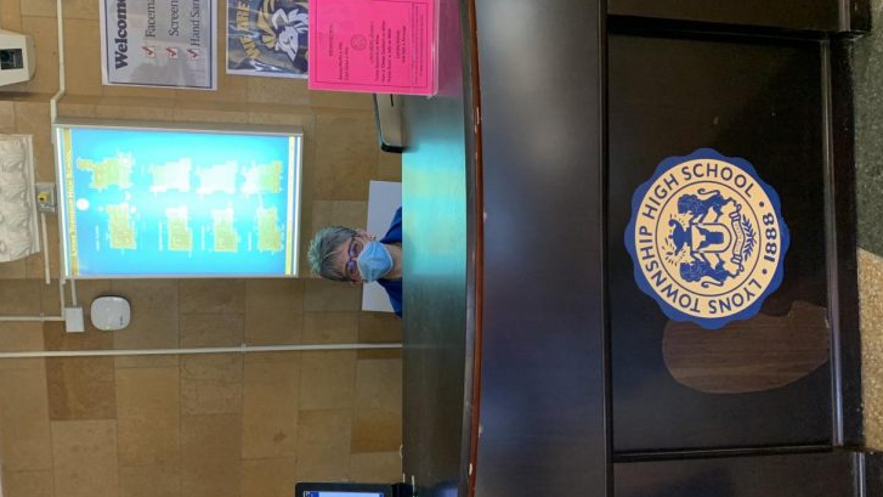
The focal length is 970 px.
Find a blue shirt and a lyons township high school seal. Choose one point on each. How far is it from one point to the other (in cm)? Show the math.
Blue shirt: at (396, 282), depth ≈ 343.9 cm
Lyons township high school seal: at (707, 238), depth ≈ 227.7 cm
Difference across the image ≈ 77.3 cm
Depth difference = 343.9 − 227.7 = 116.2 cm
Straight-line distance = √(difference across the image² + depth difference²) = √(77.3² + 116.2²) = 139.6 cm
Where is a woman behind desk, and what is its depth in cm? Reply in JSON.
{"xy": [361, 257], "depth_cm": 322.8}
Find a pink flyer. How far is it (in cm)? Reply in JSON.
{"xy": [371, 41], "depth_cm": 226.6}
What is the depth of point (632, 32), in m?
2.26
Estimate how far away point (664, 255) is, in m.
2.25
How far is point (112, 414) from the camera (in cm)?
367.3
